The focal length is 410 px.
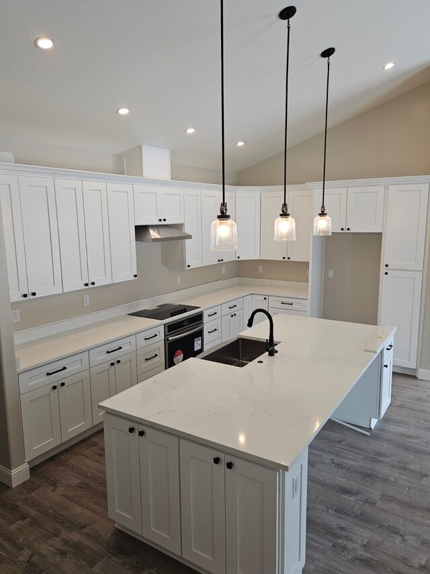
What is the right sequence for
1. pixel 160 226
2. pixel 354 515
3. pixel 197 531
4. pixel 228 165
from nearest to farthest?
pixel 197 531
pixel 354 515
pixel 160 226
pixel 228 165

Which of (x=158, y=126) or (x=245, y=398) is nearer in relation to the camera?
(x=245, y=398)

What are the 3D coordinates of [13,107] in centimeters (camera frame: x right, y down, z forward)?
(-155, -138, 318)

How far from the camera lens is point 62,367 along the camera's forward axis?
11.4 feet

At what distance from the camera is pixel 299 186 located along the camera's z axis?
584 cm

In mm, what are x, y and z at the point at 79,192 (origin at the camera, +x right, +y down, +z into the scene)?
(-1251, -875, 3814)

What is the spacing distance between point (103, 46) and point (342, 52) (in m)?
2.20

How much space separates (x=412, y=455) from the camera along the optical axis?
358cm

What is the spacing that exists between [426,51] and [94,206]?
12.0 feet

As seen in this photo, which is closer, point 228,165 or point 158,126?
point 158,126

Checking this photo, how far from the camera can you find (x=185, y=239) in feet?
17.0

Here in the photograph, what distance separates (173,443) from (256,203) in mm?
4539

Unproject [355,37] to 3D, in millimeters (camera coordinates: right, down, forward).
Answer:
(1204, -2143, 3549)

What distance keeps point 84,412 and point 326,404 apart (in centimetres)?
230

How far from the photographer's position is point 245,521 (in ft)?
6.76

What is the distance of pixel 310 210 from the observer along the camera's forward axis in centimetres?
582

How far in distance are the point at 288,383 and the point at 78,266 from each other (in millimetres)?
2252

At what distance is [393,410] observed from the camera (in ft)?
14.4

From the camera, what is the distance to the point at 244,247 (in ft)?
20.6

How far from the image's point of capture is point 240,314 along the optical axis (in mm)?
6008

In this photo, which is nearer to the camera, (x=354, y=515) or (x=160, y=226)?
(x=354, y=515)

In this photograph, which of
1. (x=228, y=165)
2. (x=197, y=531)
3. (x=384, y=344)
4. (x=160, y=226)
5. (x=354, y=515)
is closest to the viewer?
(x=197, y=531)

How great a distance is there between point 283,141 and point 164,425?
188 inches
